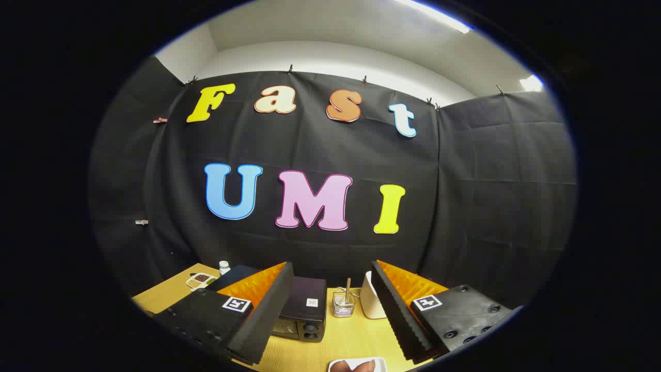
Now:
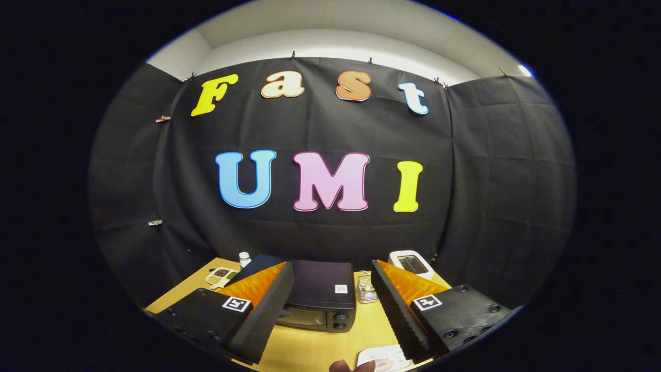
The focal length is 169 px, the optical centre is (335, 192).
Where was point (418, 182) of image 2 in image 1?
[400, 205]
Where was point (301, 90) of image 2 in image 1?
[293, 107]
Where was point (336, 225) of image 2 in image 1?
[315, 242]
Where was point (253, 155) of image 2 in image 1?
[240, 168]
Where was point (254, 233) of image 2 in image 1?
[235, 243]
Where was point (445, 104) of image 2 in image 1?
[435, 126]
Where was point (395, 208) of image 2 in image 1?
[375, 230]
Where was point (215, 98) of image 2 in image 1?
[210, 106]
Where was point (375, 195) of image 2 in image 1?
[355, 216]
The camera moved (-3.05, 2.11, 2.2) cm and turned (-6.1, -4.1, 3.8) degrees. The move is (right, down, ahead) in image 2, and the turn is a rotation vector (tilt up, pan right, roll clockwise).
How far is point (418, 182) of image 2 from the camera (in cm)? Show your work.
Match in image 1: (400, 205)
Lens distortion: too large to triangulate
Depth ≈ 86.7 cm
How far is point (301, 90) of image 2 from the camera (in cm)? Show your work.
Match in image 1: (293, 107)
Lens distortion: too large to triangulate
Depth ≈ 73.1 cm
